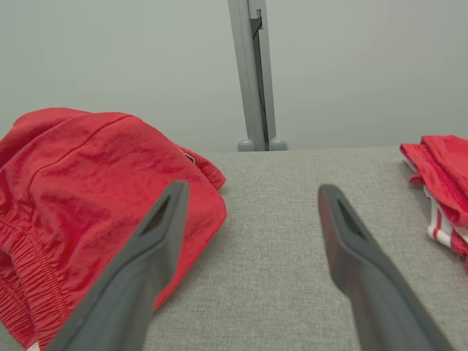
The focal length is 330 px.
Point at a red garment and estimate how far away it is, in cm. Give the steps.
Position in the image: (80, 168)
Endpoints: (6, 326), (150, 126)
Span in the image = √((150 − 6)² + (326 − 126)²) = 246 px
Actual span ≈ 16.5 cm
Distance from the camera = focal length × actual span ÷ span in the image = 330 × 16.5 ÷ 246 = 22.1 cm
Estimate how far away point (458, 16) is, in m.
0.540
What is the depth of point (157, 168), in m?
0.246
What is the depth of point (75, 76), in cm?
69.9
